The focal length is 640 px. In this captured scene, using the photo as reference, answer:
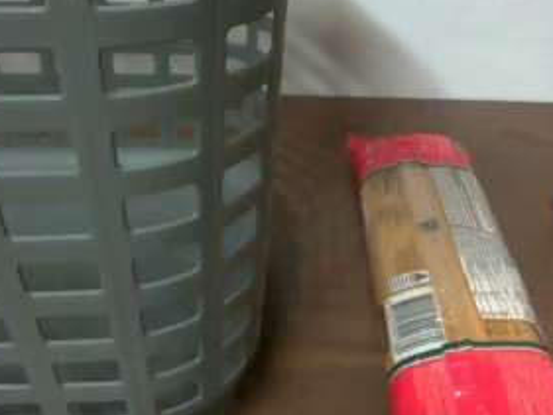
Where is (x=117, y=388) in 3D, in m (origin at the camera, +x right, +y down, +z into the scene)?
(-0.056, 0.064, 0.236)

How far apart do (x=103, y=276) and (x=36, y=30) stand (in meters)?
0.077

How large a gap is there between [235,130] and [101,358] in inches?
3.62

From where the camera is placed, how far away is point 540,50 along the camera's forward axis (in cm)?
58.0

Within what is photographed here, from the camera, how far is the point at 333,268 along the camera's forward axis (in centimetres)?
39.7

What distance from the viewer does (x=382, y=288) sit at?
0.346m

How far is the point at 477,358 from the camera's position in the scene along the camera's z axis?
0.282 m

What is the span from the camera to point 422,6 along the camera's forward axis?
1.871ft

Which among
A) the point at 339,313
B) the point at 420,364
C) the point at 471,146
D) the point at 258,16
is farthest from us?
the point at 471,146

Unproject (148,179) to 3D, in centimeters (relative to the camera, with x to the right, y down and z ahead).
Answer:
(-3.3, -0.7, 17.4)

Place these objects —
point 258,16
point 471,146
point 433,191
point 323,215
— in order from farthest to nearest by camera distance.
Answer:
1. point 471,146
2. point 323,215
3. point 433,191
4. point 258,16

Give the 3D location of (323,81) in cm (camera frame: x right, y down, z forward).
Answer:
(4.8, -12.4, 62.2)

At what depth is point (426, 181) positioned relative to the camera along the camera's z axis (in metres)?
0.418

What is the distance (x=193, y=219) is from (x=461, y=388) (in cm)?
15.1

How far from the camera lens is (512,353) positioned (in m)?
0.283

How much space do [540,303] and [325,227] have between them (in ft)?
0.484

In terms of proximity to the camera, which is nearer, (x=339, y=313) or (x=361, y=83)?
(x=339, y=313)

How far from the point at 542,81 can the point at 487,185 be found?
0.620ft

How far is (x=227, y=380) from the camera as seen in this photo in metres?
0.257

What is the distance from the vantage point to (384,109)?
596 millimetres

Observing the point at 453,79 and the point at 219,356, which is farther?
the point at 453,79

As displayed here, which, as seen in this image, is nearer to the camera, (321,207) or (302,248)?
(302,248)

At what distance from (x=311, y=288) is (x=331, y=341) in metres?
0.045
